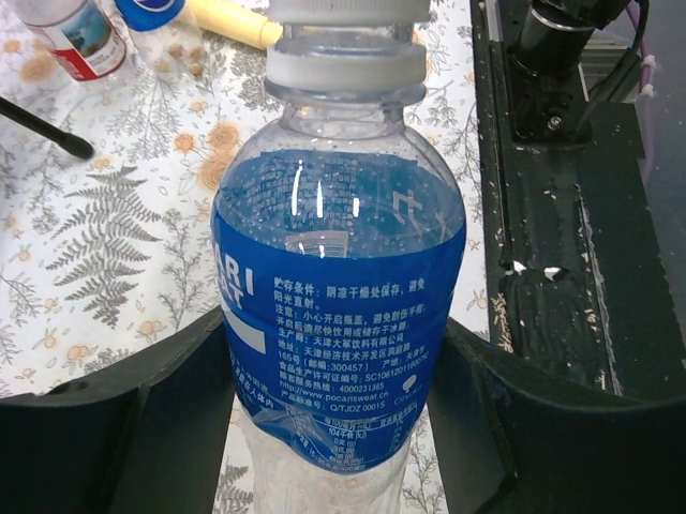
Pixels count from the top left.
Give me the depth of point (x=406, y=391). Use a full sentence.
Looking through the camera, point (x=406, y=391) is about 101 millimetres away.

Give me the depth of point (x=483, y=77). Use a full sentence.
Looking through the camera, point (x=483, y=77) is about 421 millimetres away.

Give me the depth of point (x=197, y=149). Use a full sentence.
Looking through the camera, point (x=197, y=149) is about 402 millimetres away.

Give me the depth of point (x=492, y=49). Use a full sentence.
Looking through the camera, point (x=492, y=49) is about 435 millimetres away.

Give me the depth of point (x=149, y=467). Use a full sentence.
Looking through the camera, point (x=149, y=467) is about 73 millimetres away.

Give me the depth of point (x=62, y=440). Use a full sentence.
Looking through the camera, point (x=62, y=440) is about 51 millimetres away.

